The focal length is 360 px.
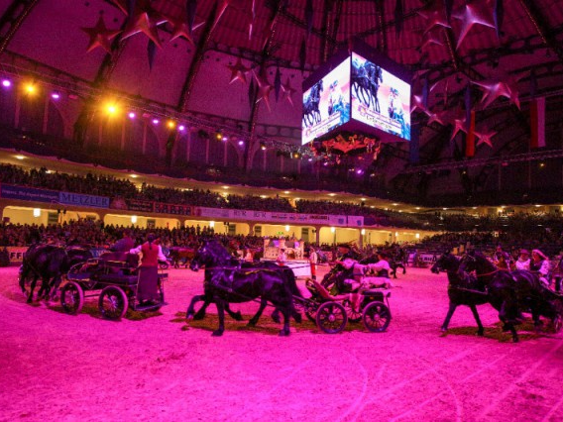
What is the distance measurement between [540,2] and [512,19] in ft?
7.48

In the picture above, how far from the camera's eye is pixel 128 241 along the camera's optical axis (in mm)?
9056

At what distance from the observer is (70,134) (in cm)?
3097

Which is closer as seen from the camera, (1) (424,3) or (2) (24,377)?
(2) (24,377)

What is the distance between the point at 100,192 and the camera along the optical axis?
29233mm

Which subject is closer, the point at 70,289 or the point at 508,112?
the point at 70,289

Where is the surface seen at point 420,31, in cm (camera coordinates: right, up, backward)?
(816, 1054, -2124)

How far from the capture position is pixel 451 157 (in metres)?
45.0

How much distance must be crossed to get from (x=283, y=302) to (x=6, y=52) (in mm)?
29062

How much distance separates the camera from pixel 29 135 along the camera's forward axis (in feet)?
92.0

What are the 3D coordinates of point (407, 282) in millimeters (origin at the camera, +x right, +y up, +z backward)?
(6700, -3816, -19221)

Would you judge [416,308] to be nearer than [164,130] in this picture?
Yes

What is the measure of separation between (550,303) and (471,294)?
178 centimetres

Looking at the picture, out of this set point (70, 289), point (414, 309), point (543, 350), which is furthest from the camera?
point (414, 309)

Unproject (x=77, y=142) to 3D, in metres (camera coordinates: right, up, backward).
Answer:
(-17.49, 5.91, -30.68)

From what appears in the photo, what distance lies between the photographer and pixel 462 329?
28.1ft

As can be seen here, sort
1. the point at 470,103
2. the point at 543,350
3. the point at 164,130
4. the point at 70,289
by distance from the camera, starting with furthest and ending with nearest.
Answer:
the point at 164,130
the point at 470,103
the point at 70,289
the point at 543,350

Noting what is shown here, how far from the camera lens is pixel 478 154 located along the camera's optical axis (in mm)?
48469

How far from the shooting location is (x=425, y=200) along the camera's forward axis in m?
55.4

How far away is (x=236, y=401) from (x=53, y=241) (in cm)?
827

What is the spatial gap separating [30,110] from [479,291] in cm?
3374

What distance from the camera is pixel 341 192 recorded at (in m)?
46.8

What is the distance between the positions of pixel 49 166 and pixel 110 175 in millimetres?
4914
